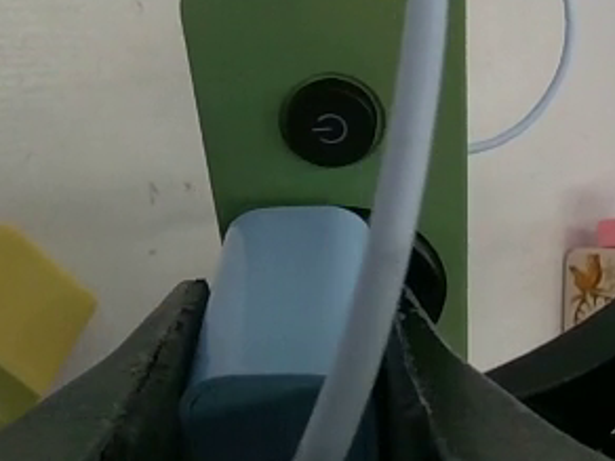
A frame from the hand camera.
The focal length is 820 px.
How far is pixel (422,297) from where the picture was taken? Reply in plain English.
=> The image puts pixel (422,297) at a depth of 15.6 cm.
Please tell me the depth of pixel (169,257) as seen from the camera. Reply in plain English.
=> The distance from the camera to pixel (169,257) is 29.3 cm.
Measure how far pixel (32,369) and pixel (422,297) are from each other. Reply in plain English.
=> In the real scene, pixel (32,369) and pixel (422,297) are separated by 12.4 cm, point to point.
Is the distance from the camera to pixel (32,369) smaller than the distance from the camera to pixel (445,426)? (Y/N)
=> N
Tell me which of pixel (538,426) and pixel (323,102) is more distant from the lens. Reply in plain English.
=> Of pixel (538,426) and pixel (323,102), the more distant from the viewpoint is pixel (323,102).
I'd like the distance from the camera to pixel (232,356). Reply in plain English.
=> By my estimate, pixel (232,356) is 11.5 cm from the camera.
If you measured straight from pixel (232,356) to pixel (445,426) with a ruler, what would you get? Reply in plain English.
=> A straight line from pixel (232,356) to pixel (445,426) would be 3.8 cm long.
